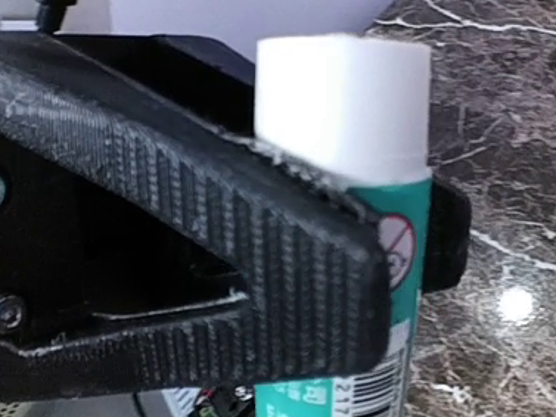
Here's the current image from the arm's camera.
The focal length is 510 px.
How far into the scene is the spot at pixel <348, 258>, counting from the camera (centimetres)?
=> 4.8 cm
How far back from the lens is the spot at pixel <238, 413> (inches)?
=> 16.6 in
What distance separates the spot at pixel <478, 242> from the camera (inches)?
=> 14.7 in
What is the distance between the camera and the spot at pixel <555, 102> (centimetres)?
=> 38.7 cm
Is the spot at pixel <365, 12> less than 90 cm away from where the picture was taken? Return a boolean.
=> true
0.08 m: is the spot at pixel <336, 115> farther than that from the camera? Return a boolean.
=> false
